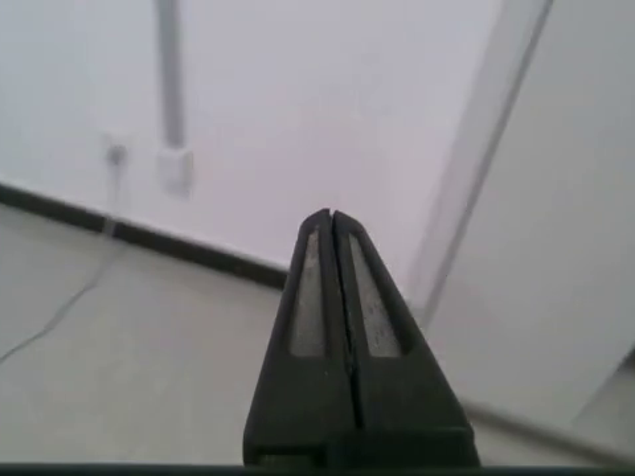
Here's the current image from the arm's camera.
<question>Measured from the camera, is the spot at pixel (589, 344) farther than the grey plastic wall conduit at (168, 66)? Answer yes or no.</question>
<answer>No</answer>
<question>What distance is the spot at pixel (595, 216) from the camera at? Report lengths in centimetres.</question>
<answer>42.9cm</answer>
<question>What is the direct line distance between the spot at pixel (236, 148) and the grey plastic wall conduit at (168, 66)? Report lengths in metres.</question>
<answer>0.173m</answer>
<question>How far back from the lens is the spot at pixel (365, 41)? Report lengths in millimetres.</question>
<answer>626mm</answer>
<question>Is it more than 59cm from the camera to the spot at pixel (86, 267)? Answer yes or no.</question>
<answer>Yes</answer>
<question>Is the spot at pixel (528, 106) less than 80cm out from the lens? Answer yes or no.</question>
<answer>Yes</answer>
